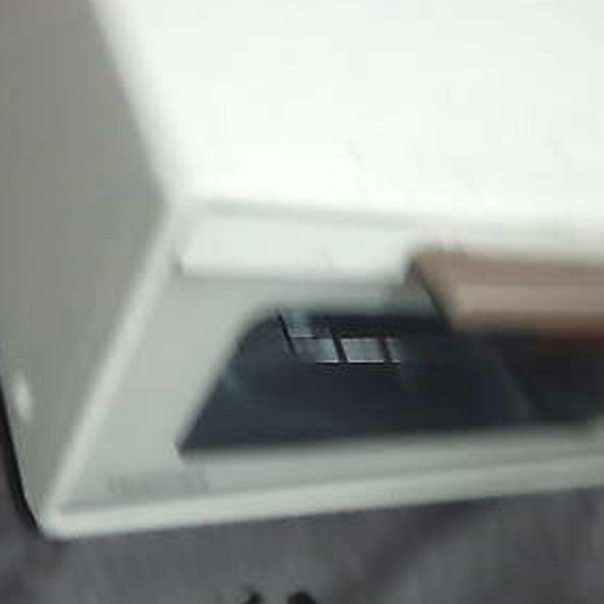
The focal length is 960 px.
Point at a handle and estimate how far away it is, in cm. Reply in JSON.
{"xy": [480, 291], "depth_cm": 27.8}
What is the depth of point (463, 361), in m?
0.538
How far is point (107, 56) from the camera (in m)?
0.276
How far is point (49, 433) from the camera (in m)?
0.338
